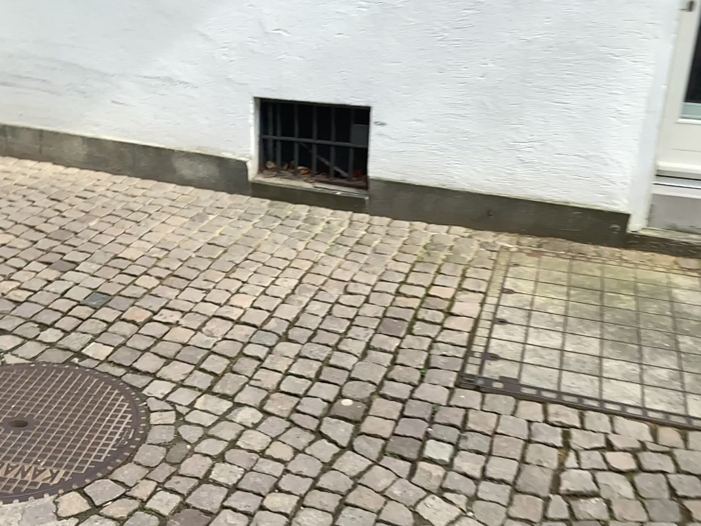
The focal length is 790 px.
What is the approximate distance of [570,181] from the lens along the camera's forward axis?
3.63 metres

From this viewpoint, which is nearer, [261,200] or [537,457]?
[537,457]

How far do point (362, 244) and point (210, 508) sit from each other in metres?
1.78

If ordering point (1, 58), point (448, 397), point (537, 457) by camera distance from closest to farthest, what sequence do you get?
point (537, 457), point (448, 397), point (1, 58)

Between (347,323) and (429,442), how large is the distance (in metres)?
0.74

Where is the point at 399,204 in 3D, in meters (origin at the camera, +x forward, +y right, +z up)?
(3.88, 0.24, 0.29)

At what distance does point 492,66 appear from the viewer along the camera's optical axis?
355 cm

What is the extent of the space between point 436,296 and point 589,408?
0.84m

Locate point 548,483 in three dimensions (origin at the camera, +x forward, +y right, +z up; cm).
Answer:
(224, 56, -62)

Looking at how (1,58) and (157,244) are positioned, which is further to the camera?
(1,58)

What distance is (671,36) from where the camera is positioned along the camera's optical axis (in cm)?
338

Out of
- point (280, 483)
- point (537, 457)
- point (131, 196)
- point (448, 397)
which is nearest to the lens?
point (280, 483)

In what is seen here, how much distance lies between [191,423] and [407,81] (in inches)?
78.1

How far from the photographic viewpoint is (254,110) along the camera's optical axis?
3.96 m

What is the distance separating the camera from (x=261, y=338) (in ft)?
9.54

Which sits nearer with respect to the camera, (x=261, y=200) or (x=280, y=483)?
(x=280, y=483)

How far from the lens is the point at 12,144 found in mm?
4376

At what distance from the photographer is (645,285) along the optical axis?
332 cm

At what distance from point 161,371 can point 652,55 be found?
2380 mm

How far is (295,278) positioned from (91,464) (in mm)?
1339

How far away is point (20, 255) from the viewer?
336 cm

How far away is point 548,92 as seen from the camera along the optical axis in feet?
11.5

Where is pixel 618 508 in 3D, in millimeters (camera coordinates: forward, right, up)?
(2155, 722, -663)
